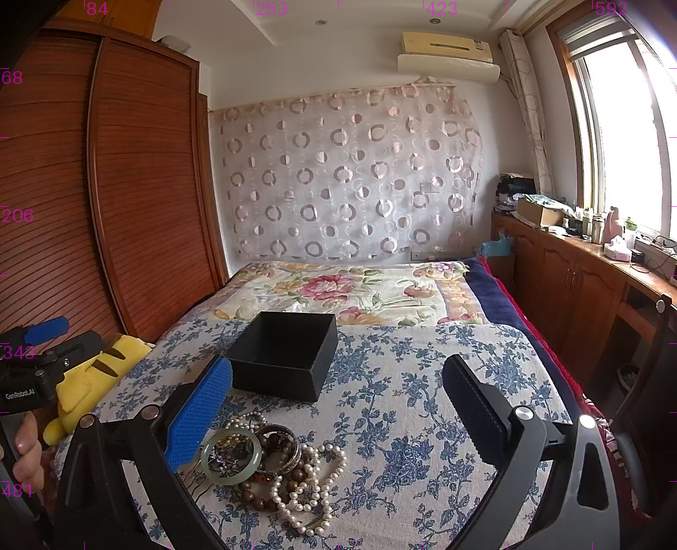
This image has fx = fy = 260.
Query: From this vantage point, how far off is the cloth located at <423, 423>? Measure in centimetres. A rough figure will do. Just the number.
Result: 25
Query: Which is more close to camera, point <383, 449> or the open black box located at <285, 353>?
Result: point <383, 449>
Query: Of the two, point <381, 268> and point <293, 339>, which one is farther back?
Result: point <381, 268>
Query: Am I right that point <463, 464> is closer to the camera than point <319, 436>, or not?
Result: Yes
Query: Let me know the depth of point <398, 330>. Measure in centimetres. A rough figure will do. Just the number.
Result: 42
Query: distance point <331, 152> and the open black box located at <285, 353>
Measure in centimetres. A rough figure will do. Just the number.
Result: 196
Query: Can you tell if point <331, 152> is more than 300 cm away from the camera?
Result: No
